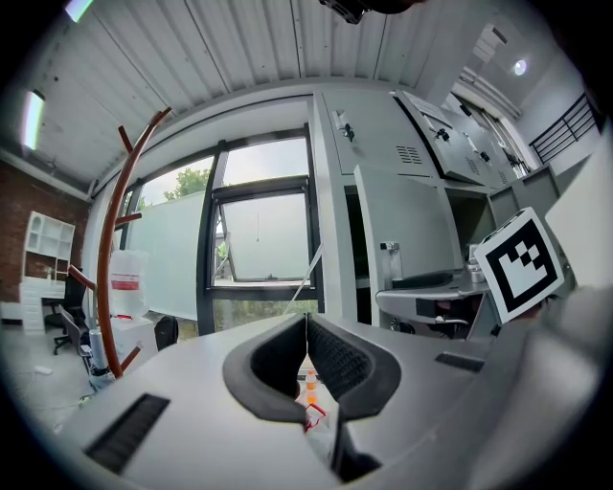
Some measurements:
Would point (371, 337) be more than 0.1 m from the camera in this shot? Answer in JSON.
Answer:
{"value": false}
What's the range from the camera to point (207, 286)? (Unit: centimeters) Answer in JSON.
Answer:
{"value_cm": 104.6}
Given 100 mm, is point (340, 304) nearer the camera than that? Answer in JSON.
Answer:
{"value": false}
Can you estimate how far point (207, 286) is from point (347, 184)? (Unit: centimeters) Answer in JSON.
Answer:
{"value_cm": 127.6}
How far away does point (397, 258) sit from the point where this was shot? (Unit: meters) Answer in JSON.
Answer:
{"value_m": 0.215}
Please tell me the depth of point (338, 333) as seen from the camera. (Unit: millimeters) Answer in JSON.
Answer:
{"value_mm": 75}
